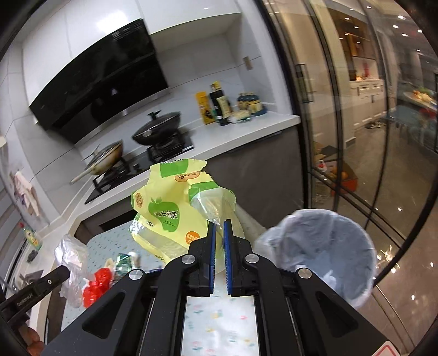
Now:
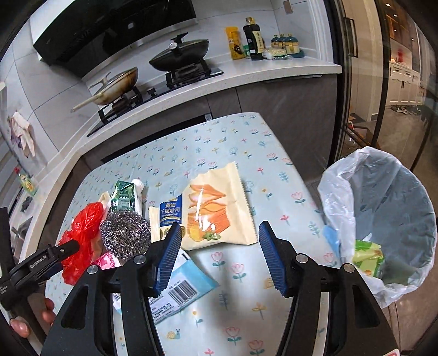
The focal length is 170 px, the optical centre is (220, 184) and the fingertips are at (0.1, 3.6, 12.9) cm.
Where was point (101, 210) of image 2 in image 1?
[110, 273]
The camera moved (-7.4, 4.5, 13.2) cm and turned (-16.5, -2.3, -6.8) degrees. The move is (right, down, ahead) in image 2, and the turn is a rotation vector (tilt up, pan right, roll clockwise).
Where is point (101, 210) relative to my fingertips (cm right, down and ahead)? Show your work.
Same point in image 1: (110, 273)
Lens distortion: too large to triangulate
Estimated depth ≈ 24.4 cm
Right of the camera ≈ -20.9 cm
Down from the camera ≈ 4.6 cm
From the fingertips = (right, down, depth) − fingertips = (-20.9, 4.6, 24.4) − (0.1, 3.6, 12.9) = (-21.0, 1.0, 11.5) cm
Between the fingers? no
